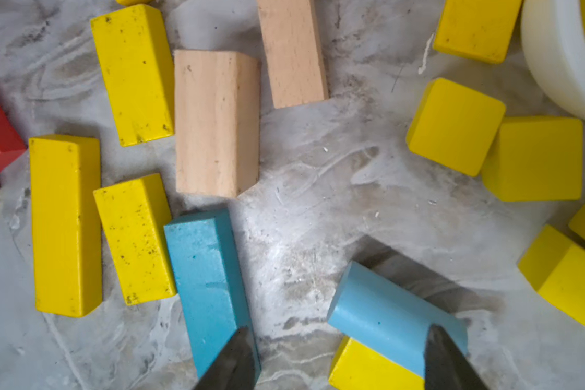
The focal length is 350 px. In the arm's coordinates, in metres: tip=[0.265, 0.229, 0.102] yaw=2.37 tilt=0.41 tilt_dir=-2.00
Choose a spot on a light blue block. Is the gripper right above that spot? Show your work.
Light blue block: pixel (384, 306)
Going straight down, the gripper lands at: (366, 239)
Offset right in the image ≈ 0.010 m
Offset up in the image ≈ -0.019 m
Image right, in the arm's axes = (cos(yaw), sin(yaw)) = (cos(2.37), sin(2.37)) = (-0.717, 0.697)
Image up, in the arm's axes = (-sin(yaw), cos(yaw)) = (-0.697, -0.717)
Move = offset right × image right + offset up × image up = 0.010 × (-0.717, 0.697) + (-0.019) × (-0.697, -0.717) = (0.006, 0.021) m
Goal = tip + move = (0.265, 0.229) + (0.006, 0.021) = (0.271, 0.250) m
Length of the move = √(0.006² + 0.021²) = 0.022 m
Lined up (within 0.02 m)? 0.022 ≥ 0.02, so no
